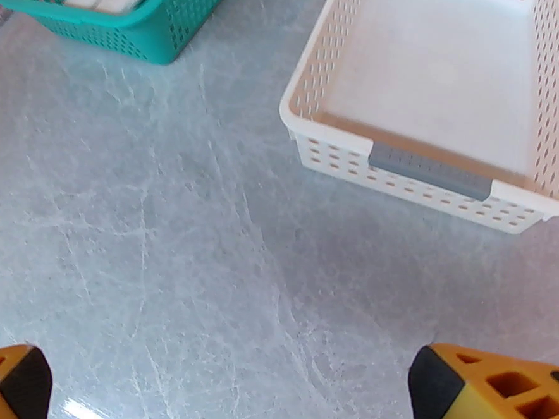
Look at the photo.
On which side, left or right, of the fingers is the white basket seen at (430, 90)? Hmm, right.
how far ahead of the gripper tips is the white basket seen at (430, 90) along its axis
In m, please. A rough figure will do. The white basket seen at (430, 90) is 0.27 m ahead.
